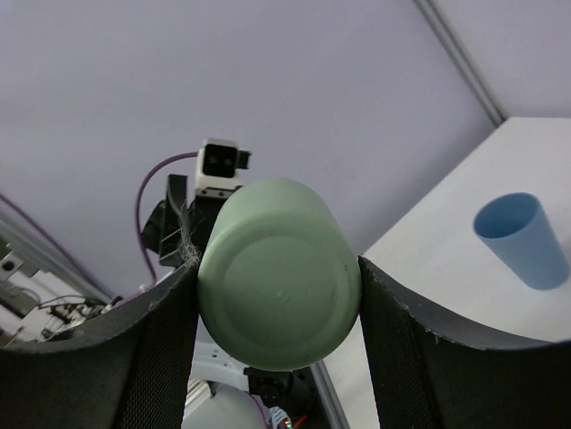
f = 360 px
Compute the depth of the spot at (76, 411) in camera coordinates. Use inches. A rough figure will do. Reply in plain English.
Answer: The camera is 2 in from the spot at (76, 411).
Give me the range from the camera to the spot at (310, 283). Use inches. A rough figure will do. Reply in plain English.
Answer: 5 in or so.
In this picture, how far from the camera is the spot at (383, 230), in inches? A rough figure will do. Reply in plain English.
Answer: The depth is 37 in.
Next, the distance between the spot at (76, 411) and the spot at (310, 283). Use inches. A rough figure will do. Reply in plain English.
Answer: They're about 3 in apart.
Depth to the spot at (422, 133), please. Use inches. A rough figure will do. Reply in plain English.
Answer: It's about 35 in away.
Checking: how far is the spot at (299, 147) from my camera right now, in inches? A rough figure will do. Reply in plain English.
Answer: The camera is 33 in from the spot at (299, 147).
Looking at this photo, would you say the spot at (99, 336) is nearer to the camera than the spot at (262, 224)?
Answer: yes
